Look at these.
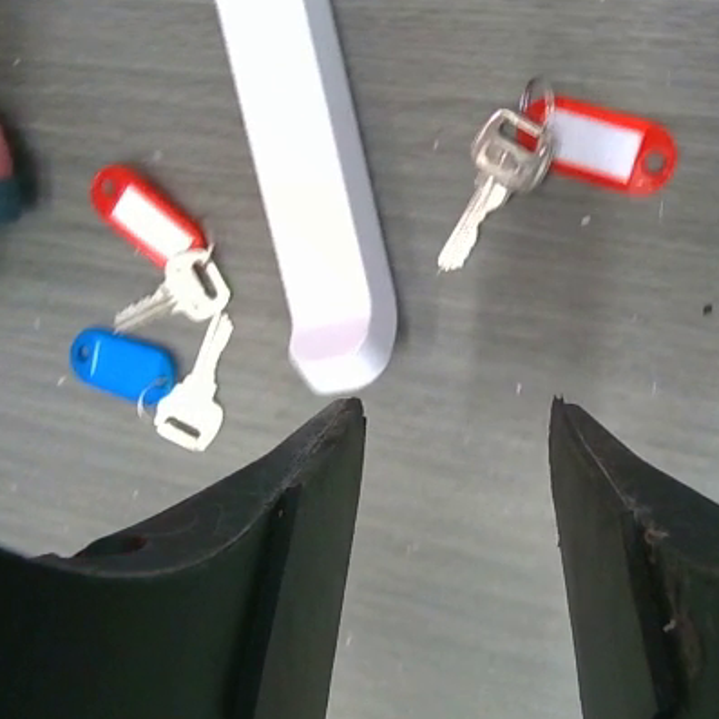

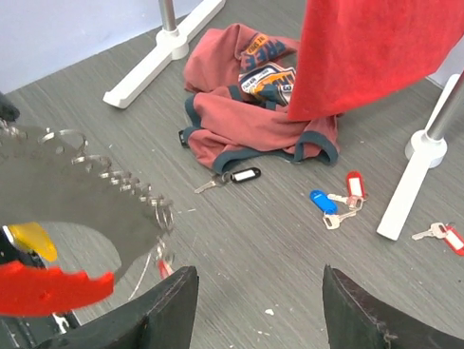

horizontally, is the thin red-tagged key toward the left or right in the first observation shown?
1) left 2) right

1

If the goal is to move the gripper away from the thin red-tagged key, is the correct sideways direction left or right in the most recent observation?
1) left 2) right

1

